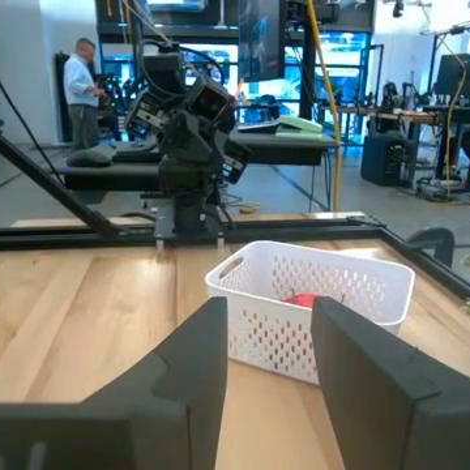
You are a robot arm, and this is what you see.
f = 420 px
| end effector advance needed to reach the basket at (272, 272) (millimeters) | 394 |
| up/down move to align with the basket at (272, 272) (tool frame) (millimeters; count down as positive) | 174 |
